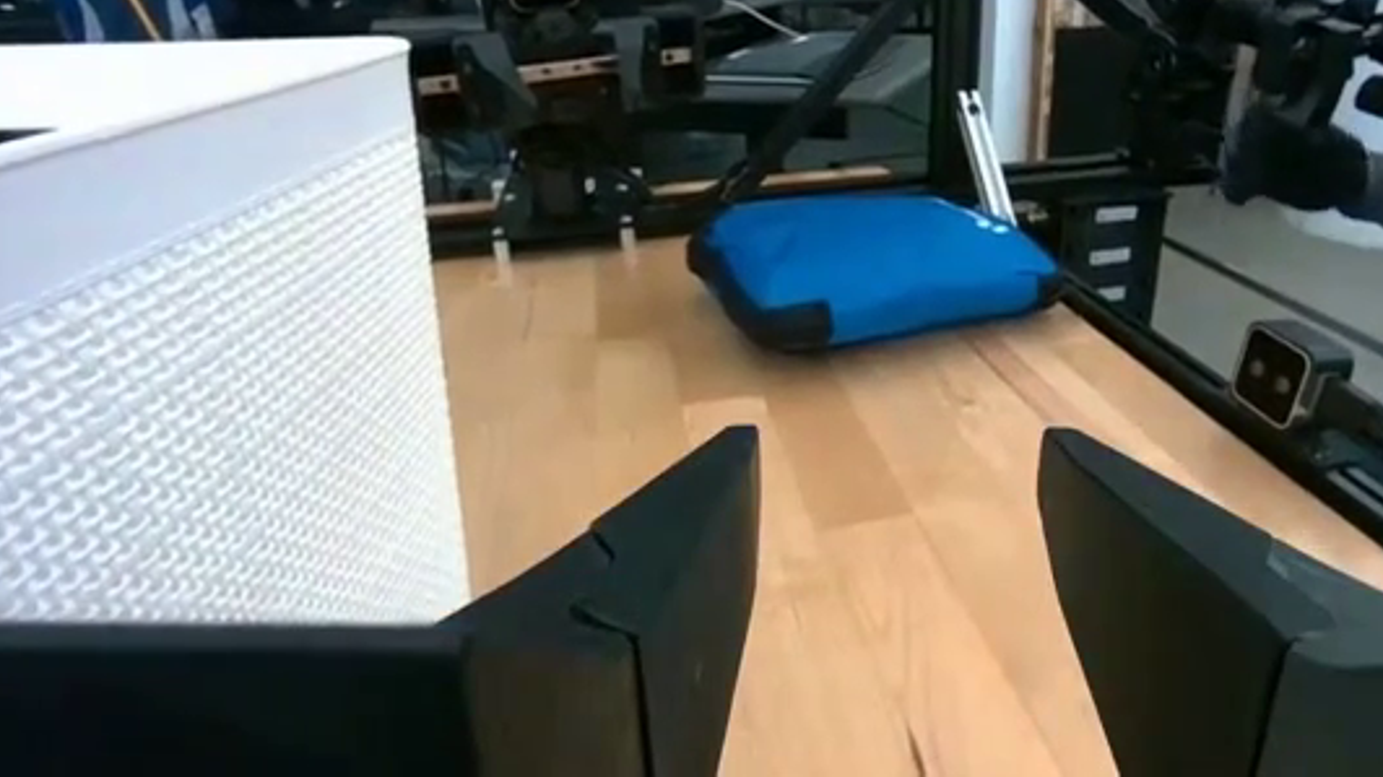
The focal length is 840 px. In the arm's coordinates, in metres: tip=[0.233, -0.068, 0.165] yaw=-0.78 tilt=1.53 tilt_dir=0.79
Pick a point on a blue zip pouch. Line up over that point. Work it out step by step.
Blue zip pouch: at (874, 271)
Going straight down, the gripper lands: below the picture
Error right in the picture ≈ 0.022 m
Error up in the picture ≈ 0.411 m
Picture right, in the arm's axes = (cos(yaw), sin(yaw)) = (cos(-0.78), sin(-0.78)) = (0.711, -0.703)
Picture up, in the arm's axes = (-sin(yaw), cos(yaw)) = (0.703, 0.711)
Move = error right × picture right + error up × picture up = 0.022 × (0.711, -0.703) + 0.411 × (0.703, 0.711) = (0.305, 0.277) m
Target = tip + move = (0.233, -0.068) + (0.305, 0.277) = (0.538, 0.209) m
Length of the move = √(0.305² + 0.277²) = 0.412 m
Already lined up (within 0.02 m)? 0.412 ≥ 0.02, so no
